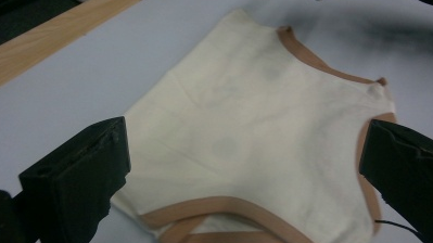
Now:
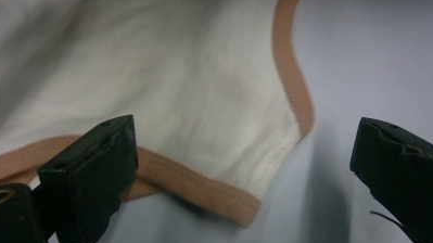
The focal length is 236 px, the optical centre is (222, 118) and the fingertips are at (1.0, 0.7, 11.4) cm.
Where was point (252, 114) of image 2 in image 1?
[345, 212]
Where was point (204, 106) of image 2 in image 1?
[315, 198]
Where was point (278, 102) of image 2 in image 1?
[361, 208]
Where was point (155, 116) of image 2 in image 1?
[283, 197]
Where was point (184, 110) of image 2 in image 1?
[303, 197]
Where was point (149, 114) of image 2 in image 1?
[279, 194]
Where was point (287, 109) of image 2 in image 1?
[366, 213]
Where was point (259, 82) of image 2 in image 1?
[349, 191]
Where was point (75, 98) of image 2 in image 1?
[229, 170]
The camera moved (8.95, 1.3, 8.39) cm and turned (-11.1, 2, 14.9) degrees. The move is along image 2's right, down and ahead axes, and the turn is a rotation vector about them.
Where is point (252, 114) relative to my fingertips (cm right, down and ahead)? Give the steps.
Match in image 1: (345, 212)
Lens distortion: small
With the camera's turn undone = (345, 212) rotated by (11.1, -2, -14.9) degrees = (343, 131)
Disparity in x = 343 - 252 = 91 px
Pixels from centre = 343 - 222 = 121 px
Depth = (focal length × move right - pixels from centre × move ahead) / disparity = (236 × 8.95 - 121 × 8.39) / 91 = (2112.2 - 1015.19) / 91 = 1097.01 / 91 = 12.1 cm
Right of the camera = (x - centre x) × depth / focal length = (252 - 222) × 12.1 / 236 = 1.5 cm
Down from the camera = (y - centre y) × depth / focal length = (114 - 118) × 12.1 / 236 = -0.2 cm
From the fingertips = (right, down, depth) - fingertips = (1.5, -0.2, 12.1) - (1.0, 0.7, 11.4) = (0.5, -0.9, 0.7) cm
Would closing now pinch that exact spot? maybe
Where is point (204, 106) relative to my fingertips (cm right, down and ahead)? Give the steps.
Match in image 1: (315, 198)
Lens distortion: small
With the camera's turn undone = (315, 198) rotated by (11.1, -2, -14.9) degrees = (313, 126)
Disparity in x = 313 - 204 = 109 px
Pixels from centre = 313 - 222 = 91 px
Depth = (focal length × move right - pixels from centre × move ahead) / disparity = (236 × 8.95 - 91 × 8.39) / 109 = (2112.2 - 763.49) / 109 = 1348.71 / 109 = 12.4 cm
Right of the camera = (x - centre x) × depth / focal length = (204 - 222) × 12.4 / 236 = -0.9 cm
Down from the camera = (y - centre y) × depth / focal length = (106 - 118) × 12.4 / 236 = -0.6 cm
From the fingertips = (right, down, depth) - fingertips = (-0.9, -0.6, 12.4) - (1.0, 0.7, 11.4) = (-1.9, -1.3, 1.0) cm
Would closing now pinch that exact spot? maybe
